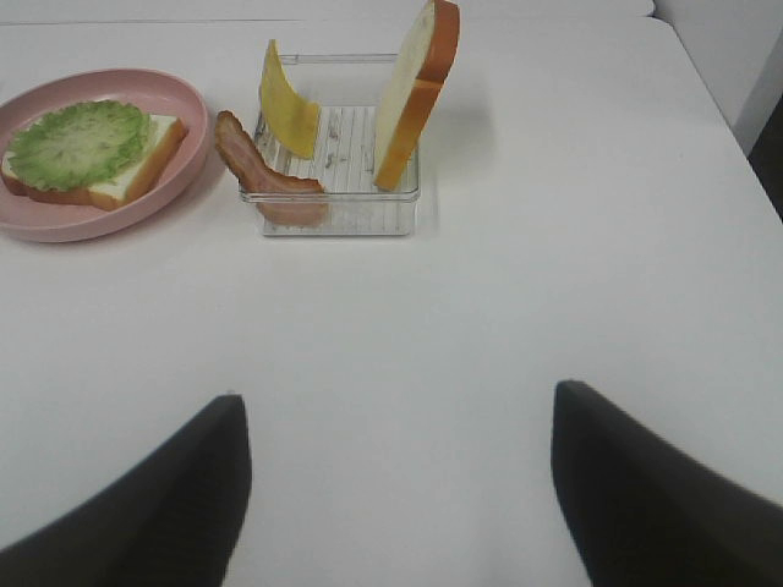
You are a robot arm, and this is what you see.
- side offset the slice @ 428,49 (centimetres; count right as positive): 3
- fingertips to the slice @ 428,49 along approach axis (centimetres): 32
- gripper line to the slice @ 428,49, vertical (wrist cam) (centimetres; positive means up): 6
